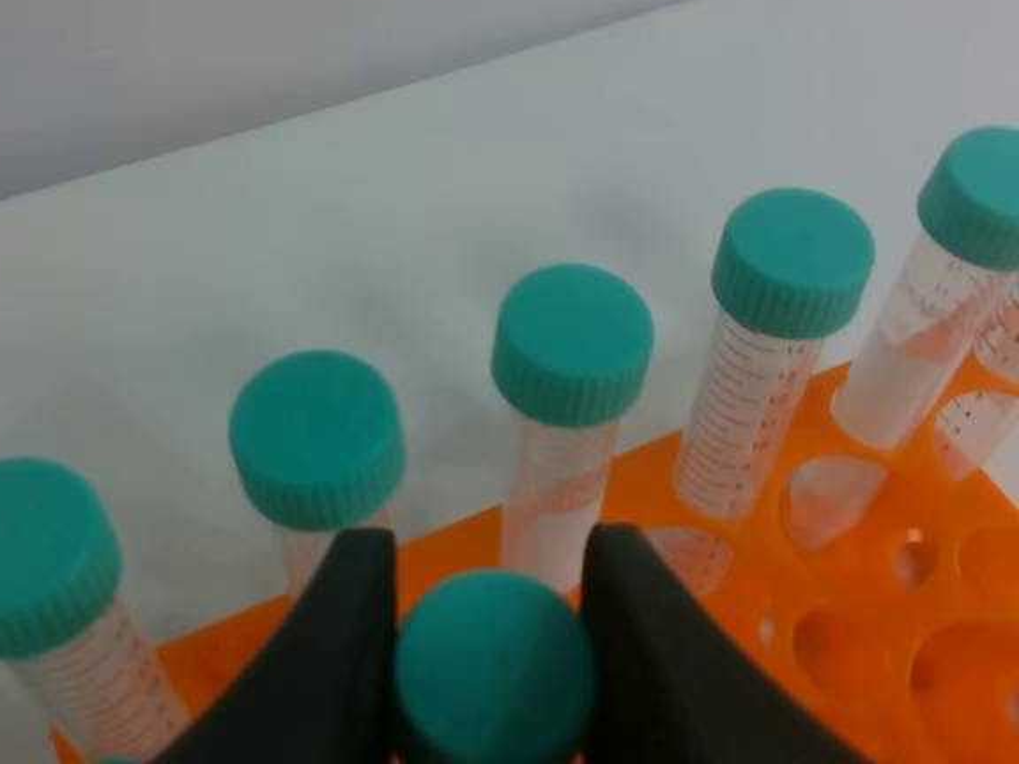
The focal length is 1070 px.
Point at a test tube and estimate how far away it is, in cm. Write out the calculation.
Location: (494, 667)
Edges: (393, 666), (593, 666)
Span in pixels = 593 - 393 = 200 px
True span ≈ 2.0 cm
Depth = focal length * true span / span in pixels = 1070 * 2.0 / 200 = 10.7 cm
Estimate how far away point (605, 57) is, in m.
0.370
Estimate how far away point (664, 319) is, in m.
0.298
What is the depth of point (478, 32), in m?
0.370
